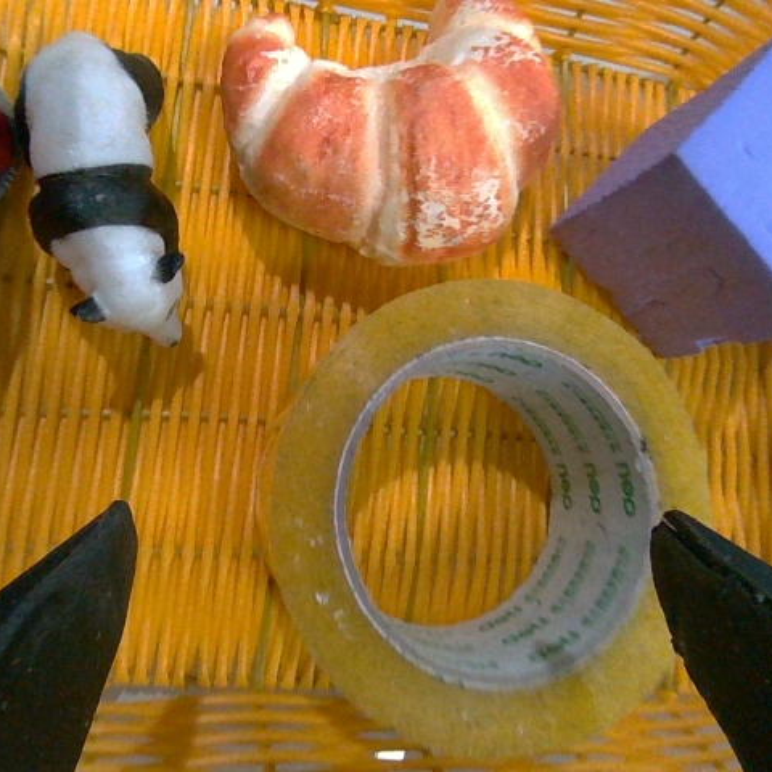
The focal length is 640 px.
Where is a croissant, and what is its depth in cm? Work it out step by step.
Position in the image: (402, 161)
Edges: (231, 149), (556, 121)
Size in the image = sqrt((556 - 231)^2 + (149 - 121)^2) = 326 px
Real size: about 8.9 cm
Depth = focal length * real size / size in the image = 640 * 8.9 / 326 = 17.5 cm
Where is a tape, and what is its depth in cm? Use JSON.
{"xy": [525, 679], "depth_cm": 14.6}
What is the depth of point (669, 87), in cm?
23.3
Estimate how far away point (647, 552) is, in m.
0.153
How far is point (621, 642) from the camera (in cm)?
14.9
